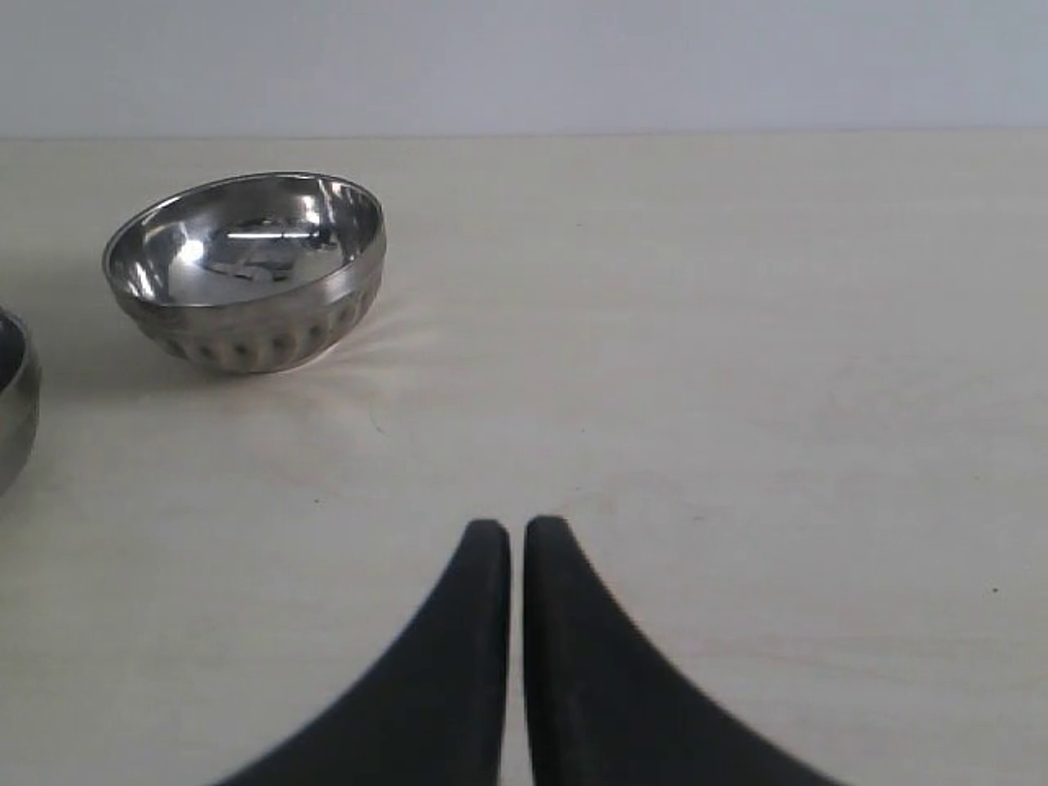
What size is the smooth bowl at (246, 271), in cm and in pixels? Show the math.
Actual span: about 12.8 cm
Edges: (108, 284), (382, 263)
Span in pixels = sqrt((382 - 108)^2 + (284 - 263)^2) = 275 px
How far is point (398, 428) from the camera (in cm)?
38.3
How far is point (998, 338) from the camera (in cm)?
41.7
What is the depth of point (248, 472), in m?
0.36
